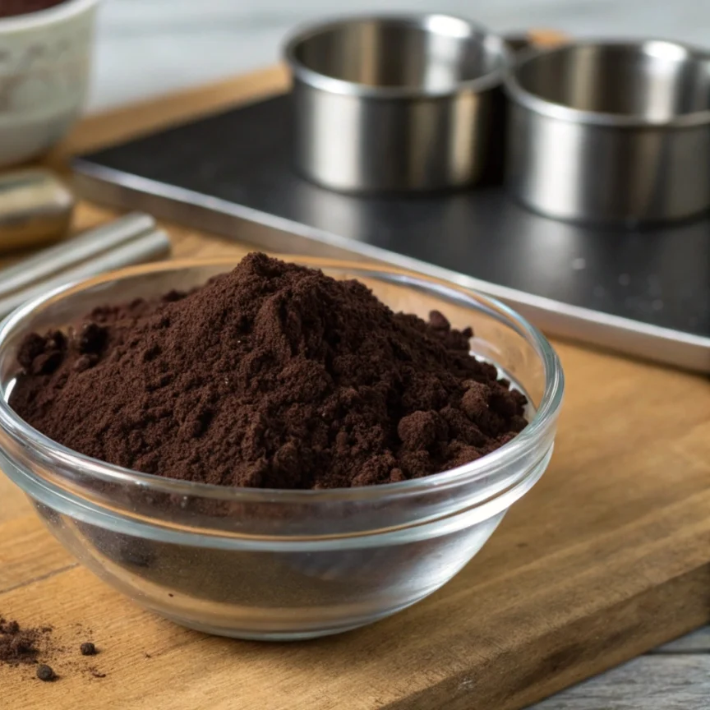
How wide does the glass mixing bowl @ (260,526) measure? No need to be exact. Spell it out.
one hundred twenty-seven millimetres
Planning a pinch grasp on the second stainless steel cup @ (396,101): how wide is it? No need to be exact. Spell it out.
seventy-six millimetres
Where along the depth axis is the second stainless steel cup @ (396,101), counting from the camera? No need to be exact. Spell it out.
seven hundred ninety-nine millimetres
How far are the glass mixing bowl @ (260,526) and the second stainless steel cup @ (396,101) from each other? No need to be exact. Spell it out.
three hundred two millimetres
